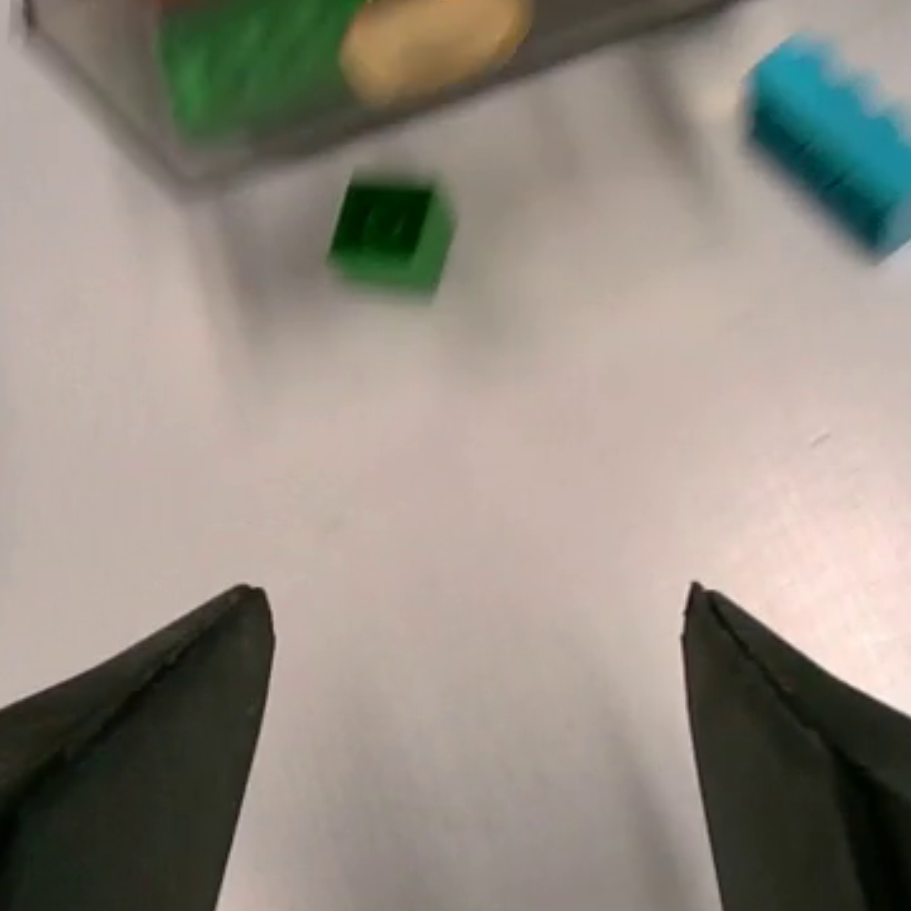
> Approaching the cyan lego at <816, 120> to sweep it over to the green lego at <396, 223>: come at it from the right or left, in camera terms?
Right.
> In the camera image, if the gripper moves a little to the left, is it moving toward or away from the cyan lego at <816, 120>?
Away from.
